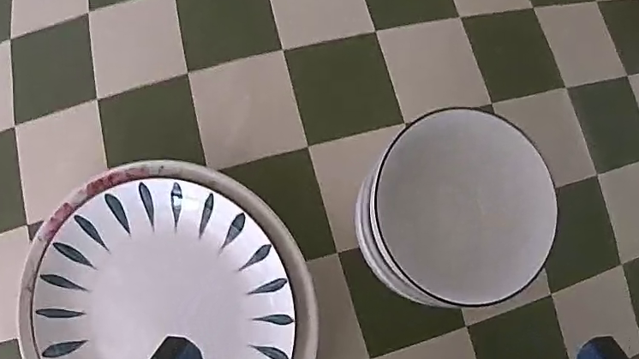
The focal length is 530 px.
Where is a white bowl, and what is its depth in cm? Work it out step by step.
Position in the image: (456, 211)
Edges: (456, 109), (456, 306)
Size in the image = 306 - 109 = 197 px
Physical size ~ 11.1 cm
Distance = focal length * physical size / size in the image = 530 * 11.1 / 197 = 29.9 cm
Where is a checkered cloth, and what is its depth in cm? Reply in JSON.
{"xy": [271, 37], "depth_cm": 39.0}
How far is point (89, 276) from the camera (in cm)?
31.1
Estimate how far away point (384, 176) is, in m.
0.282
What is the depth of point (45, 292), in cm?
29.0
